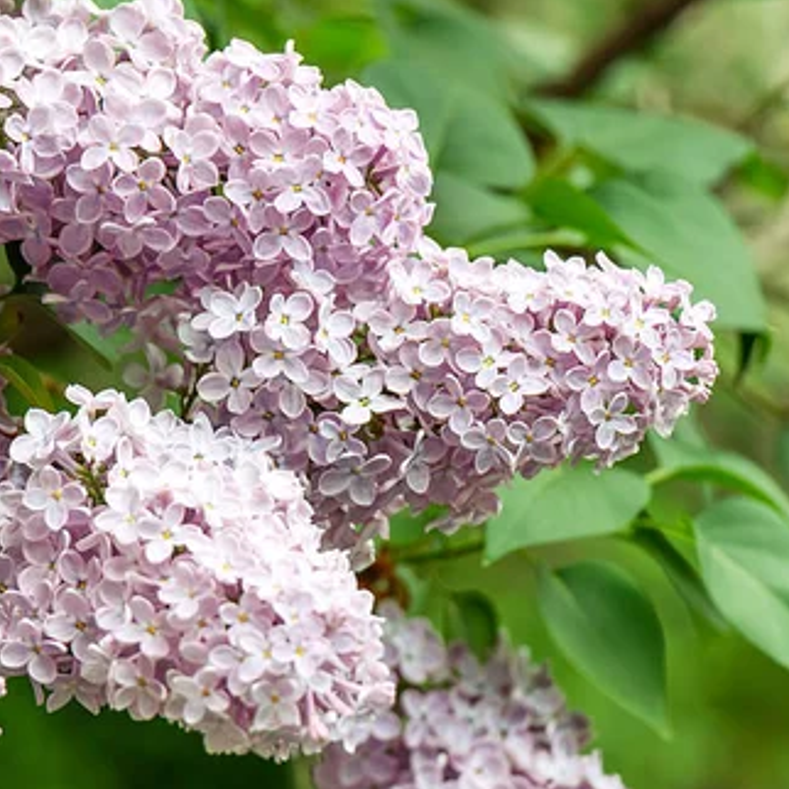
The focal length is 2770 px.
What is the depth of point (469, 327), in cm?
64.0
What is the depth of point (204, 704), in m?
0.596
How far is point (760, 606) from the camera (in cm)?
78.4
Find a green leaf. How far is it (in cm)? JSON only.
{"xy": [645, 140], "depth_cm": 94.9}
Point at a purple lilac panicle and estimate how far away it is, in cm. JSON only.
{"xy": [167, 579], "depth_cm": 60.1}
